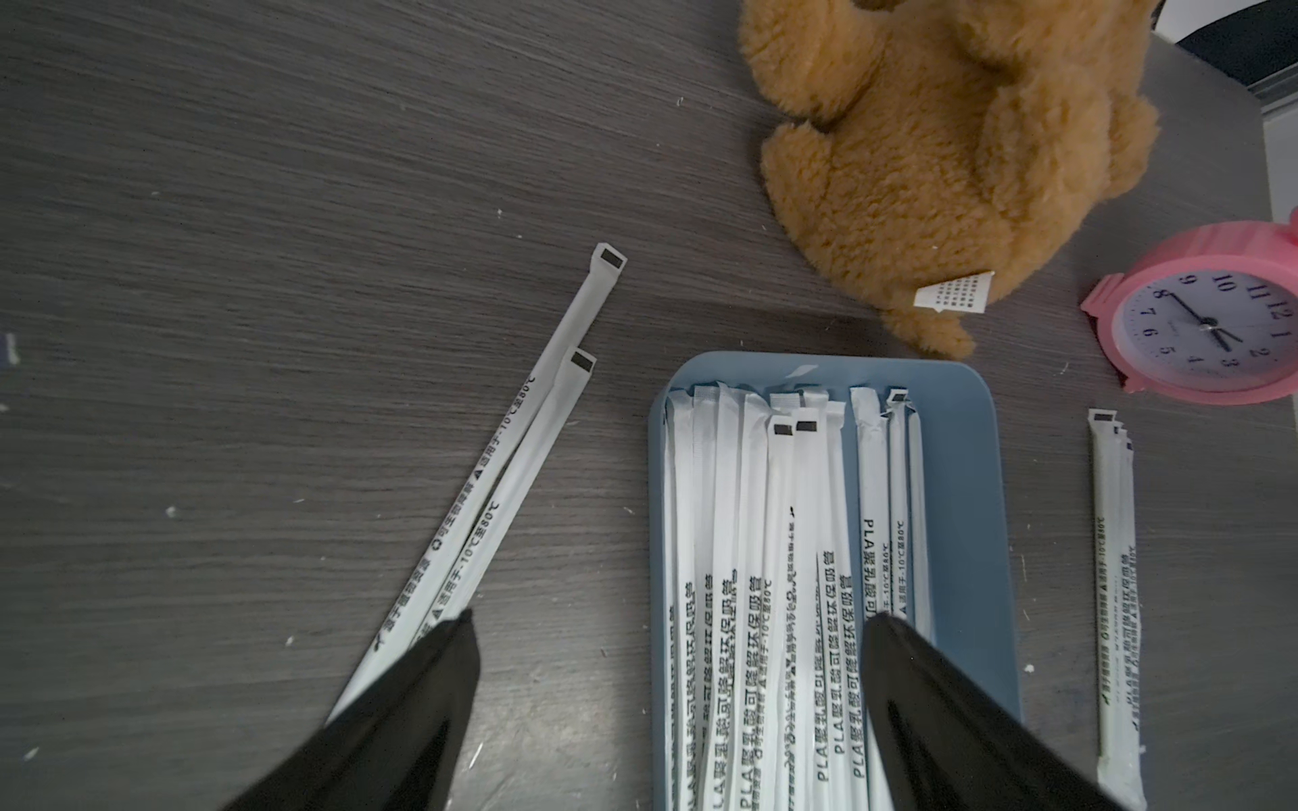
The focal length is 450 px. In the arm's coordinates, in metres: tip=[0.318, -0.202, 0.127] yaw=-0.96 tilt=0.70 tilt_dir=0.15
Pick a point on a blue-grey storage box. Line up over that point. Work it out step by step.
Blue-grey storage box: at (948, 390)
Where the gripper would land: (569, 554)
Offset right in the picture ≈ 0.196 m
Offset up in the picture ≈ 0.072 m
Picture right, in the arm's axes = (cos(yaw), sin(yaw)) = (cos(-0.96), sin(-0.96)) = (0.574, -0.819)
Picture up, in the arm's axes = (-sin(yaw), cos(yaw)) = (0.819, 0.574)
Move = offset right · picture right + offset up · picture up = 0.196 · (0.574, -0.819) + 0.072 · (0.819, 0.574) = (0.171, -0.119) m
New position = tip + move = (0.318, -0.202) + (0.171, -0.119) = (0.489, -0.321) m
Distance to move = √(0.171² + (-0.119)²) = 0.208 m
Lined up before moving (within 0.02 m)? 0.208 ≥ 0.02, so no
